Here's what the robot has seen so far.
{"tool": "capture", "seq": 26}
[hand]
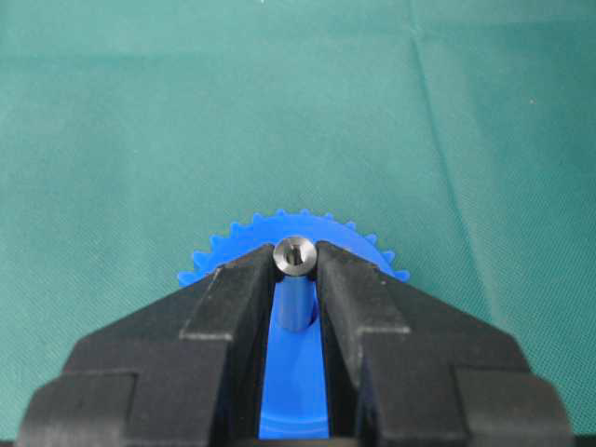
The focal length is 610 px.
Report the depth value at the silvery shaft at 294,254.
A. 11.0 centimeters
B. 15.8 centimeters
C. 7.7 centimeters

B.

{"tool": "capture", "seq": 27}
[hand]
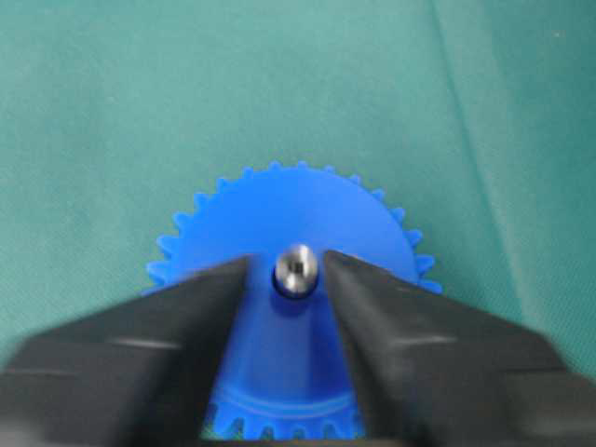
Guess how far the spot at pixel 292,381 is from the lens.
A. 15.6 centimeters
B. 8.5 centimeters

A.

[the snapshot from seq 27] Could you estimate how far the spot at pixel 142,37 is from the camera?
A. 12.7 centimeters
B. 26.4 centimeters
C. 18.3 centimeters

B.

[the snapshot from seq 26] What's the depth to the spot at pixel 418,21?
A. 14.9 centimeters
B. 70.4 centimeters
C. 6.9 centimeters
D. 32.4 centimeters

D.

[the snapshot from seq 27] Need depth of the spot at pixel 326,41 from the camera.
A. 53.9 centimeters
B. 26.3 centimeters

B.

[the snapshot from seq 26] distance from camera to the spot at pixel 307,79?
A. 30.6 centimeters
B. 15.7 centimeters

A.

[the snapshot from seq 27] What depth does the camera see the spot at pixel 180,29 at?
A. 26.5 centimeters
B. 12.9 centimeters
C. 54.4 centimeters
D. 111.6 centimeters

A.

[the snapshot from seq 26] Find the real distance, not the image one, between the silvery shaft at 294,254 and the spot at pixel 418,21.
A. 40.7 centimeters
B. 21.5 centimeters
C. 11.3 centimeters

B.

